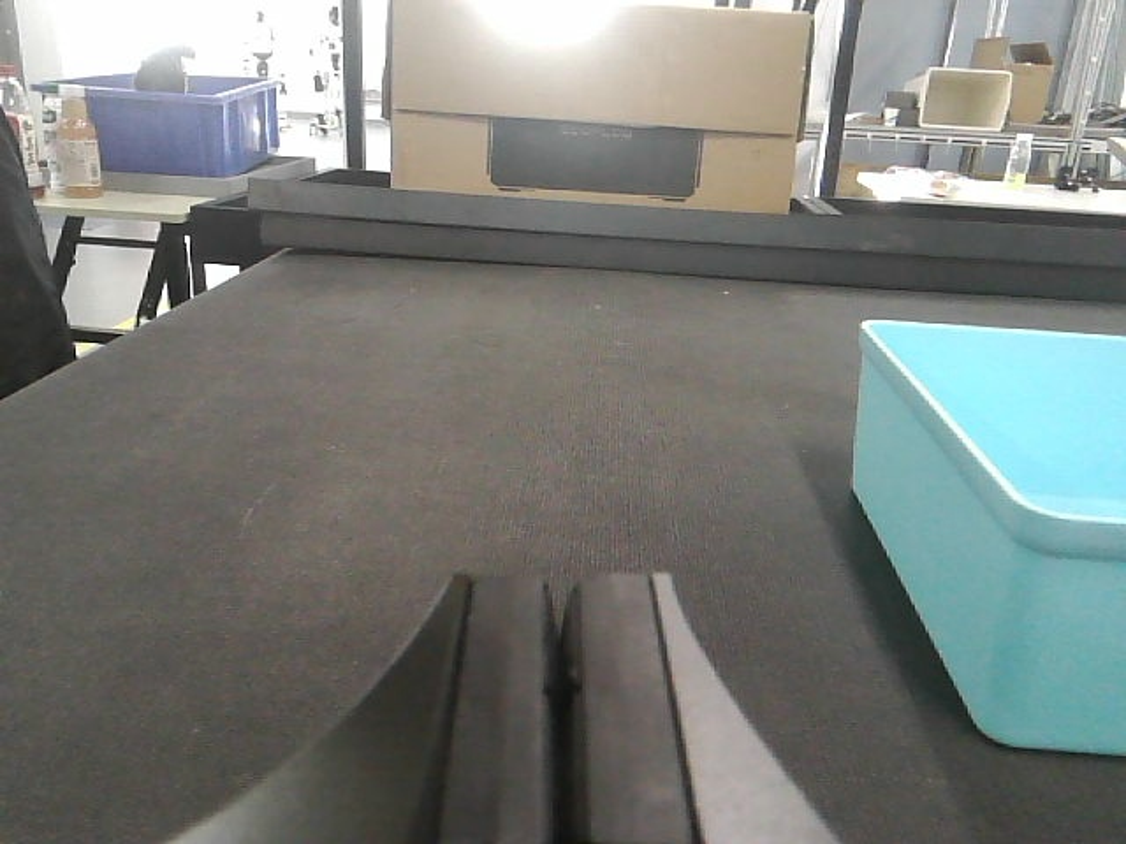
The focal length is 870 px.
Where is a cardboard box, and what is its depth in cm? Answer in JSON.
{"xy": [599, 97], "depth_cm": 93.0}
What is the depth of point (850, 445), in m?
0.565
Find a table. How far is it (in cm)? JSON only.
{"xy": [127, 204], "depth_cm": 131.1}
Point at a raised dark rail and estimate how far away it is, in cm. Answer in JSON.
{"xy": [669, 238], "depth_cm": 94.8}
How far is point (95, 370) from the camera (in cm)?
62.9
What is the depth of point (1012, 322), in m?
0.866
